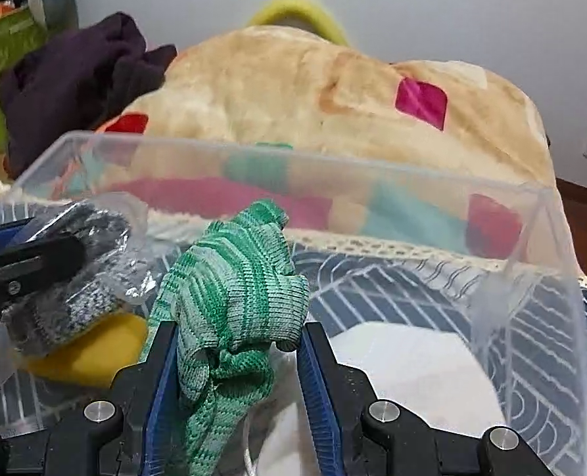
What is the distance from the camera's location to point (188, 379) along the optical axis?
10.8 cm

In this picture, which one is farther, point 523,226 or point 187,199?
point 187,199

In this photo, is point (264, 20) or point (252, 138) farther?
point (264, 20)

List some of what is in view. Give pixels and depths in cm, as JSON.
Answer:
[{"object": "grey sock", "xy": [78, 301], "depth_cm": 14.3}, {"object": "green knitted cloth", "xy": [236, 308], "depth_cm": 11.4}, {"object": "bin", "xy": [545, 275], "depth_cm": 14.3}]

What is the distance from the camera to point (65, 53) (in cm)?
57.5

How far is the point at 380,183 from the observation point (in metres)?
0.181

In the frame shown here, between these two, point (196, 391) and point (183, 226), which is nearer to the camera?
point (196, 391)

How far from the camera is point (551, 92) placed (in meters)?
1.223

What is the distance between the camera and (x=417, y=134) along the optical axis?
0.528m

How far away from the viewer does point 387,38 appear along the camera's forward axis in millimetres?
1259

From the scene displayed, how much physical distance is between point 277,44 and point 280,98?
137mm

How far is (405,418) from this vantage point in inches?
2.92

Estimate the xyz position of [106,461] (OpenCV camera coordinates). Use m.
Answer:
(-0.032, 0.041, 0.060)

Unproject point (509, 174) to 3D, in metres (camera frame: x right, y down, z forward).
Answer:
(0.322, -0.092, 0.534)

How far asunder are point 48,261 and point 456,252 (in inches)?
7.38

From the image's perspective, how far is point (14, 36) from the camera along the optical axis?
1.085 metres

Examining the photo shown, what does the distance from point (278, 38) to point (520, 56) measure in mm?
1028

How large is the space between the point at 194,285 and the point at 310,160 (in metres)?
0.089
